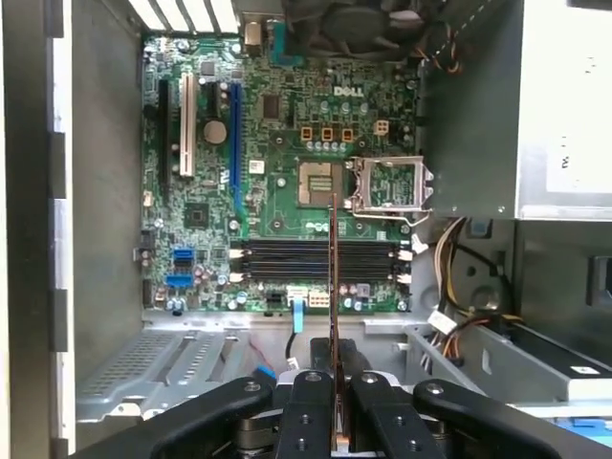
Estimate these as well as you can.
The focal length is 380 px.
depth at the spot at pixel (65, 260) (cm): 19
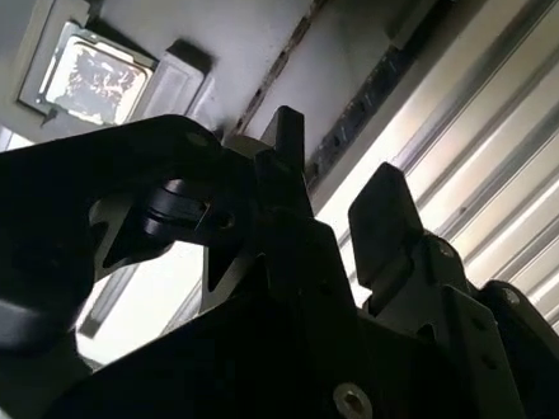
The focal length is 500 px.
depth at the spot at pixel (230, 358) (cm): 7
